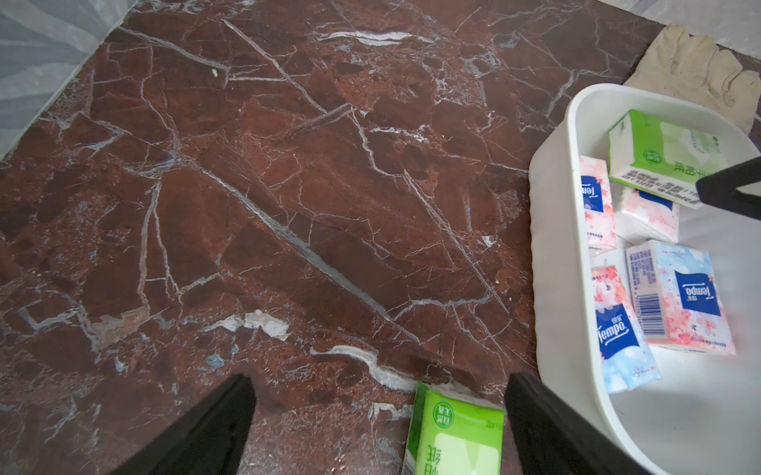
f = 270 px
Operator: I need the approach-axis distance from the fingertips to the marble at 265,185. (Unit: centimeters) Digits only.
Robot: 14.7
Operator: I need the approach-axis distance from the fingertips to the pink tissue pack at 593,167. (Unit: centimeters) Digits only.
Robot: 16.0
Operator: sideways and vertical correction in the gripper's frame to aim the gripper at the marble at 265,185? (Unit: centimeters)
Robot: left: 9.1, up: 2.5
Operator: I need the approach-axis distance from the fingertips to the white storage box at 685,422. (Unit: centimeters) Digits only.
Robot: 5.3
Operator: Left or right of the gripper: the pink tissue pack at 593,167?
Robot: right
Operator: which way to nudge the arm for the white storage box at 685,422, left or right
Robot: right
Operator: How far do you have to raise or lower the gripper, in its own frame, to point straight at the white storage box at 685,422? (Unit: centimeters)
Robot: down: 11.4
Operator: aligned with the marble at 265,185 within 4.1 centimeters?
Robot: no
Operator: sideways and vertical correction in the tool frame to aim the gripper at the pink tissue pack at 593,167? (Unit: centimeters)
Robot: right: 17.8, up: 3.5
